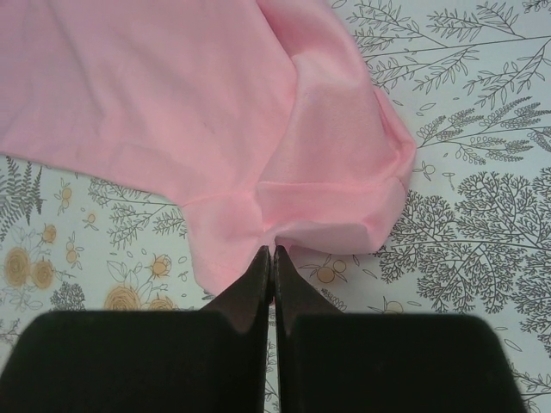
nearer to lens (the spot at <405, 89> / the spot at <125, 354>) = the spot at <125, 354>
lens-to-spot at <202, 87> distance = 10.3 in
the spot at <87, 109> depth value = 12.4 in
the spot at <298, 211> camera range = 8.3 in
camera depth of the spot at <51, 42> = 13.8 in
